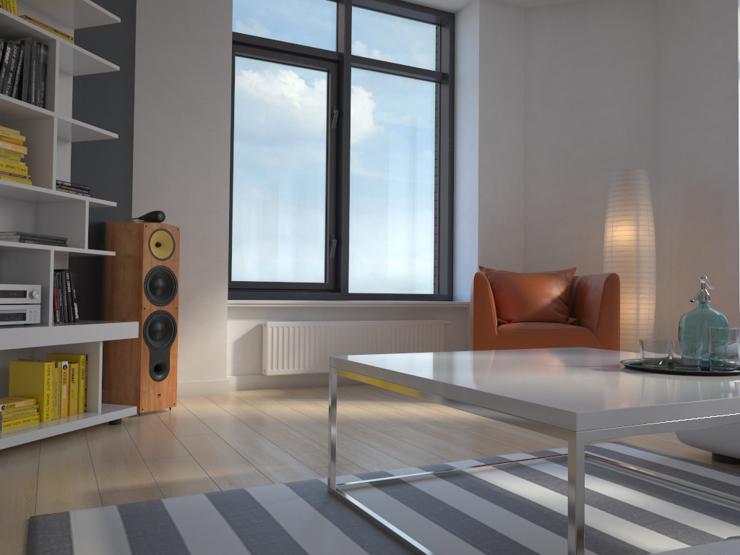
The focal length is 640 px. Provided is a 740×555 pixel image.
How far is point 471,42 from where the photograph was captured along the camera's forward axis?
512 centimetres

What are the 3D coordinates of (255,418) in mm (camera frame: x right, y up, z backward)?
(-595, -730, -3326)

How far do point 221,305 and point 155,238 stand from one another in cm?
80

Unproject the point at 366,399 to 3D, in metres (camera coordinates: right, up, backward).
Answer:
(-0.02, -0.75, -3.96)

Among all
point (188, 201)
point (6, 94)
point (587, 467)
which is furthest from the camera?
point (188, 201)

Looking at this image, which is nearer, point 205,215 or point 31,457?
point 31,457

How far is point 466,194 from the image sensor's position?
16.9 feet

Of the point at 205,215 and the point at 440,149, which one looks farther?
the point at 440,149

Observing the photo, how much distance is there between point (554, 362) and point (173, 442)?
1689 millimetres

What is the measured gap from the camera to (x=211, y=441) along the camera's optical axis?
9.12ft

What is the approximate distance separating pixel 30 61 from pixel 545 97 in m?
3.77

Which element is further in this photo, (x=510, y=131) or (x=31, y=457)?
(x=510, y=131)

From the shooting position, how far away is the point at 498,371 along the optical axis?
170 cm

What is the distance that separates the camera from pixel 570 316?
447 centimetres

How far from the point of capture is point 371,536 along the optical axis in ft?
5.50

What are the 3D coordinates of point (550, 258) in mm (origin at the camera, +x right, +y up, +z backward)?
(1439, 153, -5115)

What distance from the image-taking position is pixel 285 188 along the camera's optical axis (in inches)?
188

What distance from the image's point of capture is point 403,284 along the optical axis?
5.22m

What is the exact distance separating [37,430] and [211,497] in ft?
3.52

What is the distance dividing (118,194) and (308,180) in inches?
60.1

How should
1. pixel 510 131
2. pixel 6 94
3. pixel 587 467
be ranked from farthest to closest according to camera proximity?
pixel 510 131 → pixel 6 94 → pixel 587 467

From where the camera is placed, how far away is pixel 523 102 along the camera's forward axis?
521cm

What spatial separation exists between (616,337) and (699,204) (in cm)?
143
